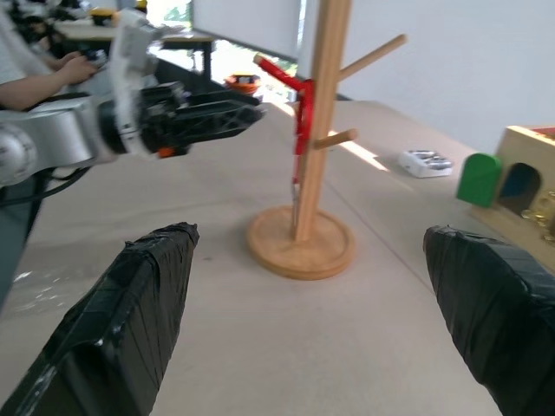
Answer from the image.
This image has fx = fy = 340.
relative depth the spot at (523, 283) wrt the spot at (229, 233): -34 cm
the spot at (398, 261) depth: 38 cm
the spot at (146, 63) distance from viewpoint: 28 cm
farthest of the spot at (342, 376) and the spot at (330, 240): the spot at (330, 240)
